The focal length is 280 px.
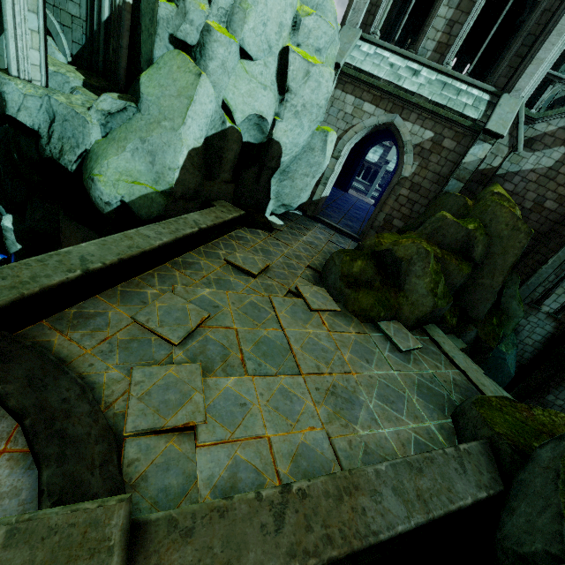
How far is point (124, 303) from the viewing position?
5.36m

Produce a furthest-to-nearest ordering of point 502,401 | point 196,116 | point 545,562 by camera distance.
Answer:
1. point 196,116
2. point 502,401
3. point 545,562

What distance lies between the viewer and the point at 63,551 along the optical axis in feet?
6.88

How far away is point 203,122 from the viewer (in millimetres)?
8070

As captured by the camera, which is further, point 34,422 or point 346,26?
point 346,26

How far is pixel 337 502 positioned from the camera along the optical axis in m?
3.25

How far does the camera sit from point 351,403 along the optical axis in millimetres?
5406

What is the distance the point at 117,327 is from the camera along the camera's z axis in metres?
4.88

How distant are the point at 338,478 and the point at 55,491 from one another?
310 centimetres

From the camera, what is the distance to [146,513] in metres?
3.08

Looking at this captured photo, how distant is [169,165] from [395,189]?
9.67 m

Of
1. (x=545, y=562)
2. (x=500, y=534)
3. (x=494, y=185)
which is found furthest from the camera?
(x=494, y=185)

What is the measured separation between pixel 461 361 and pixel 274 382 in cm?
606

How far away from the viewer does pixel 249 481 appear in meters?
3.69

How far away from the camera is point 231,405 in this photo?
14.5ft

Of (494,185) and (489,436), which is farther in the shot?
(494,185)

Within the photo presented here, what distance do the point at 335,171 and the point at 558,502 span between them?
12878 mm

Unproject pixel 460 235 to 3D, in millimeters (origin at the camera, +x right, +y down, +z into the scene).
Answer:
(6125, -1626, 9727)

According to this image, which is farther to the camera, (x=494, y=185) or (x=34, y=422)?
(x=494, y=185)

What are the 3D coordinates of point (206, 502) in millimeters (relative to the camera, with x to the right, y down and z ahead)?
(-757, 2182, 2799)

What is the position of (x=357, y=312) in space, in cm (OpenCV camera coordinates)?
(217, 85, 812)

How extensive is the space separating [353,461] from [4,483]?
4310mm

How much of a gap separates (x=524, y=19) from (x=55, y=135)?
60.9 ft
